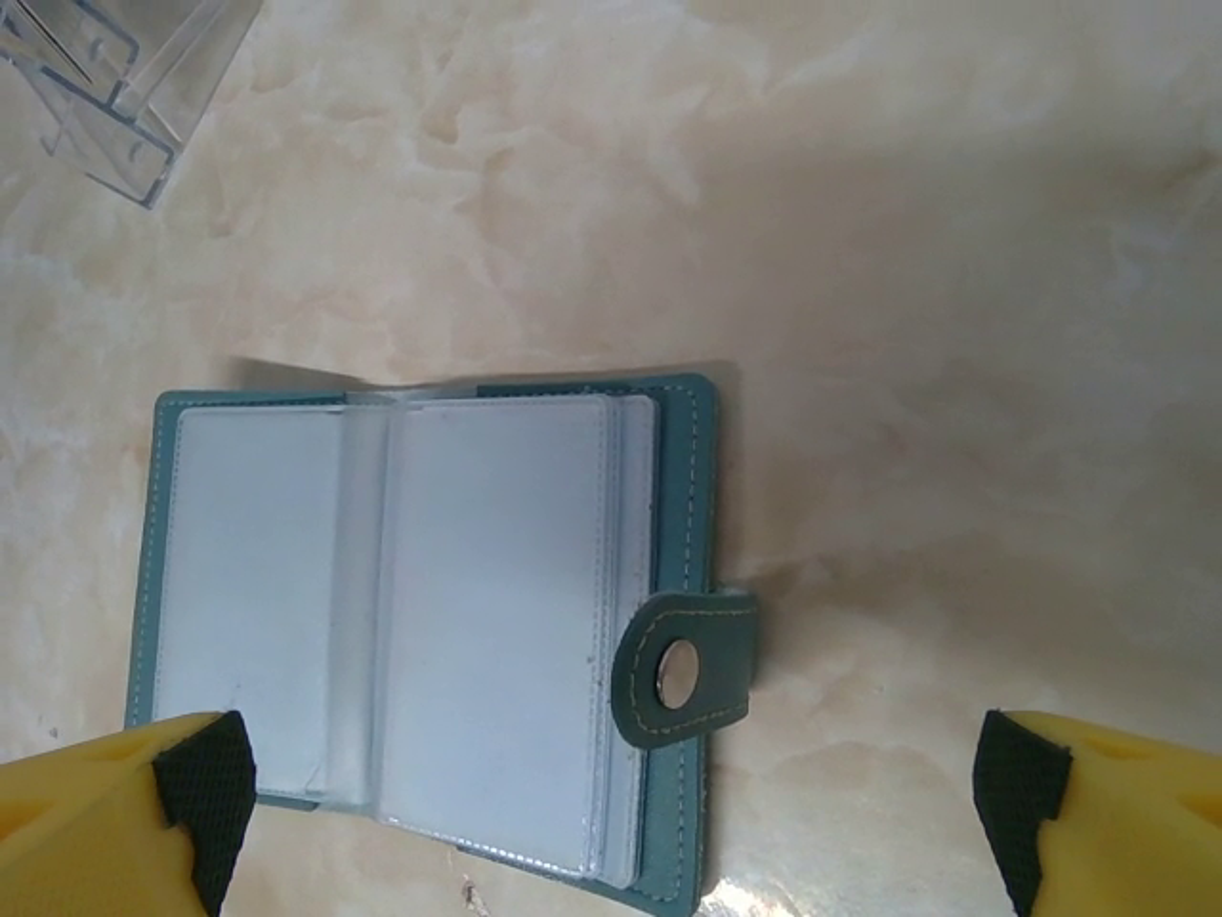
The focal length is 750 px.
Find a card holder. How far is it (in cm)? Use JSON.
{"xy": [396, 669], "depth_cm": 17.0}
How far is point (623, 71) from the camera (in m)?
0.165
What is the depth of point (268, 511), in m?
0.190
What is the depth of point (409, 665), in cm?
16.9
